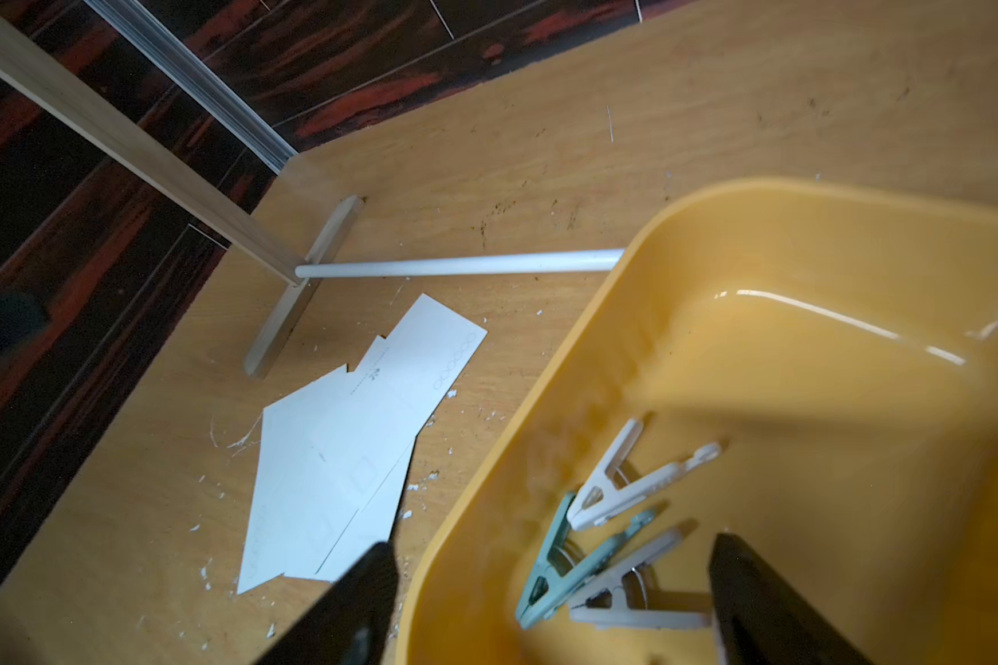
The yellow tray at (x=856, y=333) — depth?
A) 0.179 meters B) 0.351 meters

A) 0.179 meters

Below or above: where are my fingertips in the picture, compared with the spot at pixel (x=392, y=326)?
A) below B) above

A) below

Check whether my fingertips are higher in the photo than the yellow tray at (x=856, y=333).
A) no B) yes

A) no

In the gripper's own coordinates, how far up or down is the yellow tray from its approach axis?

Up: 0.011 meters

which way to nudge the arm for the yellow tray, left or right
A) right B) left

A) right

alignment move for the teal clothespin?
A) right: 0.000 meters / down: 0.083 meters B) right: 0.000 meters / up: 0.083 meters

A) right: 0.000 meters / down: 0.083 meters

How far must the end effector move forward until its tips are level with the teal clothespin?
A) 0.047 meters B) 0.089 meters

A) 0.047 meters

